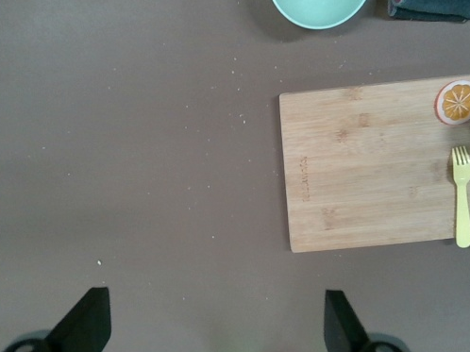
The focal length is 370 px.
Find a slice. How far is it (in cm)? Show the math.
Location: (460, 98)
Endpoints: (457, 80), (457, 124)
Size in pixels = 124 − 80 = 44 px
True size ≈ 5.7 cm
Distance = focal length × true size / size in pixels = 370 × 5.7 / 44 = 47.9 cm
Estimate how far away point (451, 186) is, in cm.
51.5
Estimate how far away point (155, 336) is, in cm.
61.8
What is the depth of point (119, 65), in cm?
48.2
